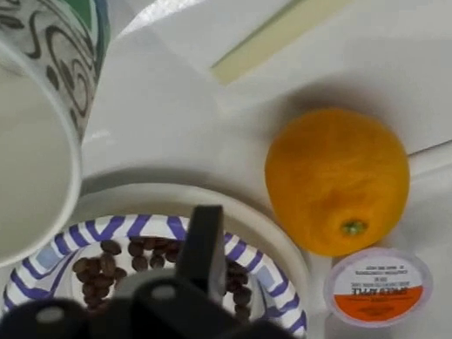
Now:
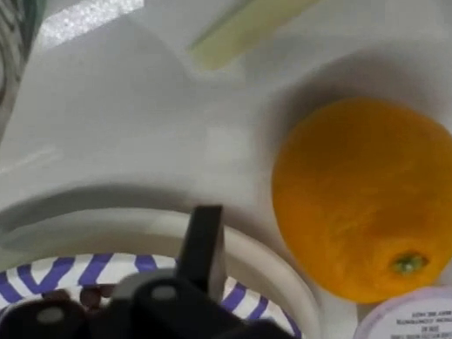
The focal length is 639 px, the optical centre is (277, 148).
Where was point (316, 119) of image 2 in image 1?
[297, 123]
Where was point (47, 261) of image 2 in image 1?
[106, 218]
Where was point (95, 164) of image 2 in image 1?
[141, 150]
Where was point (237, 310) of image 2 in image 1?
[238, 262]
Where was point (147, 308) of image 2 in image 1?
on the gripper
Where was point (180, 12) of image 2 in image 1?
[202, 44]
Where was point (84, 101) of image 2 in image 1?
[134, 105]
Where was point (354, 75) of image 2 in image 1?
[330, 90]
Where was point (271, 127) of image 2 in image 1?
[269, 126]
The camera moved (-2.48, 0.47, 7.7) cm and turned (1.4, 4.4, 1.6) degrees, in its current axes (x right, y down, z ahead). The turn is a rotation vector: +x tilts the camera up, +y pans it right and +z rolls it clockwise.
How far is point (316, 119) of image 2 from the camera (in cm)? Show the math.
In image 1: (297, 123)
Lens distortion: small
With the camera's turn undone = (297, 123) rotated by (-1.4, -4.4, -1.6) degrees = (247, 139)
Disparity in x = 247 - 316 = -69 px
Pixels from centre = 247 - 277 = -30 px
Depth = (focal length * move right - pixels from centre * move ahead) / disparity = (639 * (-2.48) - (-30) * 7.7) / (-69) = (-1584.72 - (-231)) / (-69) = -1353.72 / (-69) = 19.6 cm
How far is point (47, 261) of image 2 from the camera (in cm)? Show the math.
In image 1: (106, 218)
Lens distortion: small
With the camera's turn undone = (106, 218) rotated by (-1.4, -4.4, -1.6) degrees = (54, 241)
Disparity in y = 241 - 261 = -20 px
Pixels from centre = 241 - 148 = 93 px
Depth = (focal length * move down - pixels from centre * move ahead) / disparity = (639 * 0.47 - 93 * 7.7) / (-20) = (300.33 - 716.1) / (-20) = -415.77 / (-20) = 20.8 cm
